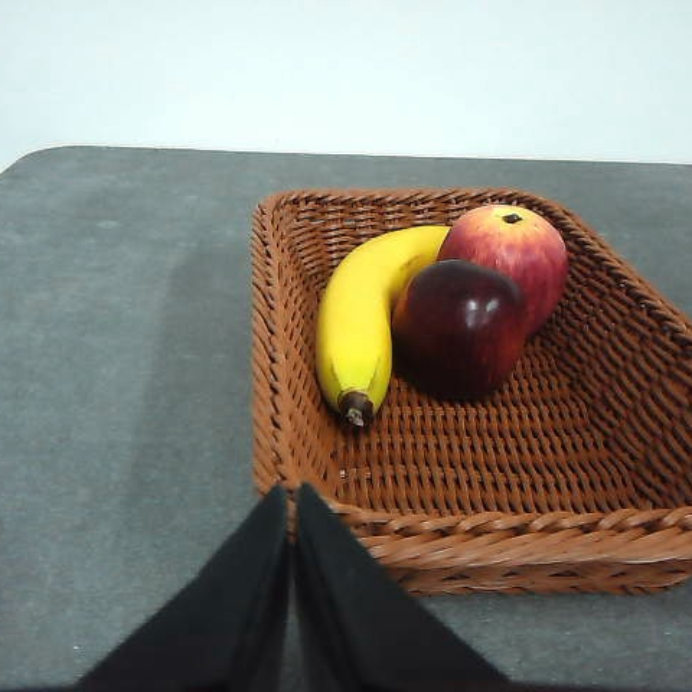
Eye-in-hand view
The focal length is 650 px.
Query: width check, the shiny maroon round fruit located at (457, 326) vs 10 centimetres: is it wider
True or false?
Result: False
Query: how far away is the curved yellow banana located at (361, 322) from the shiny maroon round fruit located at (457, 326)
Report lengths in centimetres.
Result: Approx. 4.5 centimetres
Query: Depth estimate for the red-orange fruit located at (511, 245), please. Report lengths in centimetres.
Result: Approx. 34.0 centimetres
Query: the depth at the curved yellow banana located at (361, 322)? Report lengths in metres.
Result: Approx. 0.313 metres
